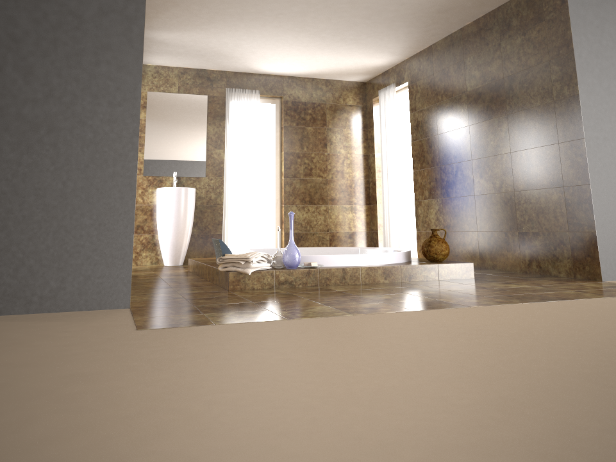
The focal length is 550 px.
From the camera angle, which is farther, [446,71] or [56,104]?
[446,71]

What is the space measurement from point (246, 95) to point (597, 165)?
14.6 feet

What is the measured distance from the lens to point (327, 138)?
302 inches

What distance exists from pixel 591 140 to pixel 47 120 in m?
3.90

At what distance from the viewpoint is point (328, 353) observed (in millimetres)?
2012

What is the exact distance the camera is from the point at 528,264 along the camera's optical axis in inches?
198

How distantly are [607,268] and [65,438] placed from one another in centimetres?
411

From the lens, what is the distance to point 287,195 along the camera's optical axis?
748 centimetres

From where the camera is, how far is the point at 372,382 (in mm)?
1650

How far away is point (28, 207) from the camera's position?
2.98m

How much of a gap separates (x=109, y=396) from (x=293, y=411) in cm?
49

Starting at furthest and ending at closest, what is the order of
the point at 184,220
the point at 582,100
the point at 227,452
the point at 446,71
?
the point at 184,220
the point at 446,71
the point at 582,100
the point at 227,452

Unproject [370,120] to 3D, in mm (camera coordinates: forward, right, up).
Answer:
(7776, 898, 1550)

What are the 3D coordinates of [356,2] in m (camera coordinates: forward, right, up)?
(4.92, 0.46, 2.13)

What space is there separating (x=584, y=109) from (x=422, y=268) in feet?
5.90

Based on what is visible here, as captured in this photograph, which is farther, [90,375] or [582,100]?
[582,100]

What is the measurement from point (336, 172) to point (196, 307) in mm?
4829

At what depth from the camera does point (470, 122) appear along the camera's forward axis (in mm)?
5620

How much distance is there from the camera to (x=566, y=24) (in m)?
4.32

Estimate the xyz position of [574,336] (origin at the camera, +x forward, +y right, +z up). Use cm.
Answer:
(225, 101, -39)

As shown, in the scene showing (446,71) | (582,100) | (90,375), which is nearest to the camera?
(90,375)

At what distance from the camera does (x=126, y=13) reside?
3124 mm

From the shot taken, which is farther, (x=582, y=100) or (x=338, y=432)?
(x=582, y=100)
